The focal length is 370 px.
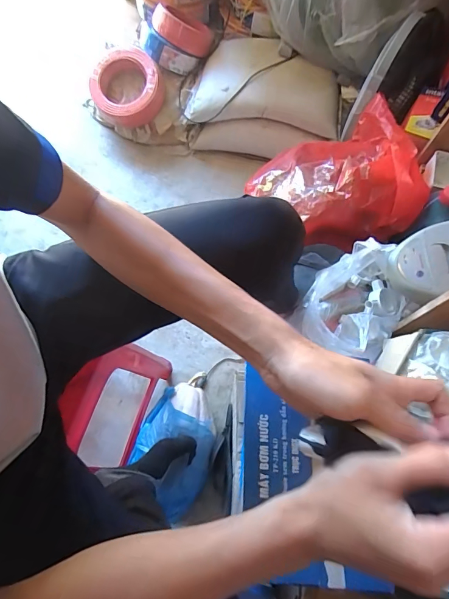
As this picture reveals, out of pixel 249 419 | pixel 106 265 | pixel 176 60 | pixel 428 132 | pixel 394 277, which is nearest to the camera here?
pixel 106 265

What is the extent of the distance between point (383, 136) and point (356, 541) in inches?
40.20

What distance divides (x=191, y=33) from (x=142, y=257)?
1283 mm

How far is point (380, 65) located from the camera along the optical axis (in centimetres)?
100.7

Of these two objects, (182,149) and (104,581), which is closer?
(104,581)

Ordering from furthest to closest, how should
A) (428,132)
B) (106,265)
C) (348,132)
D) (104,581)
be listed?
(348,132), (428,132), (106,265), (104,581)

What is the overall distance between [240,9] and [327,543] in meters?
1.611

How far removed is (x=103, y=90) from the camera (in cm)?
129.1

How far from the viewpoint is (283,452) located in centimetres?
54.7

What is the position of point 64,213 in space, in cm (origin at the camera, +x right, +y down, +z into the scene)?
(-14.6, -7.8, 33.6)

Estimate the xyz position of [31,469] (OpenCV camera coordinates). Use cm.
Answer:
(-21.5, 18.9, 41.0)

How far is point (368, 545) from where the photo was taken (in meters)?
0.229

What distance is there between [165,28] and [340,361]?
1.459 m

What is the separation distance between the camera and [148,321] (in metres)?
0.483

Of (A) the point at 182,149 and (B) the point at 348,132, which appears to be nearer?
(B) the point at 348,132

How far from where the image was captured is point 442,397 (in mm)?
280

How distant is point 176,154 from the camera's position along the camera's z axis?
136.3 cm

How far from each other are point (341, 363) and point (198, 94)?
1.243 m

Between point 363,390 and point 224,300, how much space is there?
5.18 inches

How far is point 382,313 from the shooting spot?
2.697 ft

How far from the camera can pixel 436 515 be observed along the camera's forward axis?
8.68 inches

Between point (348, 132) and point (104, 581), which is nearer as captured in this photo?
point (104, 581)

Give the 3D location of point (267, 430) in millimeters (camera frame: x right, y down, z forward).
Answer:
(65, 198, 558)
